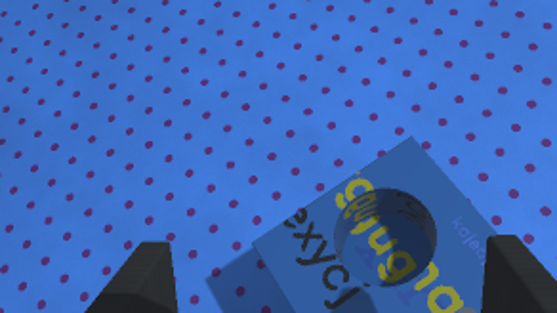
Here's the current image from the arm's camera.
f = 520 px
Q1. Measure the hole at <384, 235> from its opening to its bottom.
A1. Roughly 1.0 inches.

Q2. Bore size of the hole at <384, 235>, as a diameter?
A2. Roughly 1.3 inches.

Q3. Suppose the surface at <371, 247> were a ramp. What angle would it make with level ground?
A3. Roughly 0°.

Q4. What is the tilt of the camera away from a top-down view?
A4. Roughly 29°.

